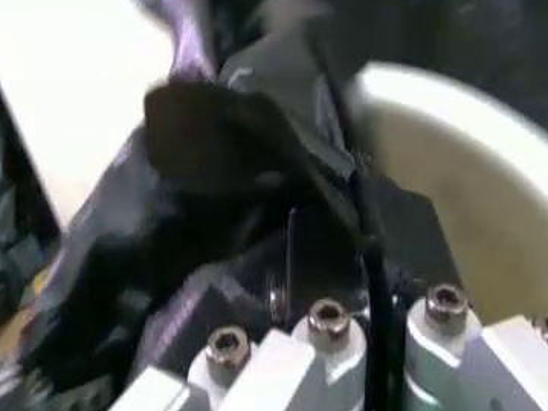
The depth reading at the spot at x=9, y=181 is 0.910 metres.
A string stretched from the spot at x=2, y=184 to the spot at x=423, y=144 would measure 0.898 metres.
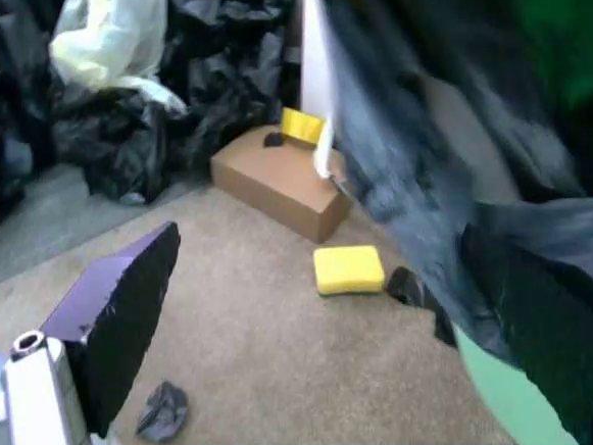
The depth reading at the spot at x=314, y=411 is 0.431 metres.
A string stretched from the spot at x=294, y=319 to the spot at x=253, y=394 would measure 0.115 metres.
